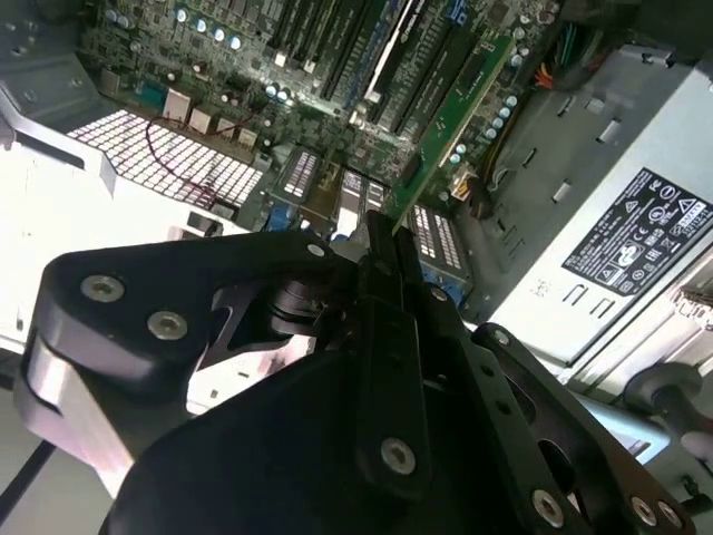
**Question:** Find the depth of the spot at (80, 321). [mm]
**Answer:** About 65 mm

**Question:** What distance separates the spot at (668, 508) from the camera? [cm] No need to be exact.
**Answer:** About 8 cm

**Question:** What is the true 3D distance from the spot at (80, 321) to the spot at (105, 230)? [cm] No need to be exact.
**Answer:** About 43 cm

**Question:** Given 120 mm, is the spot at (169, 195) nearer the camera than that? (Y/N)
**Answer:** N

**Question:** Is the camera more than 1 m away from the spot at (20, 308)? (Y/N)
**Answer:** N

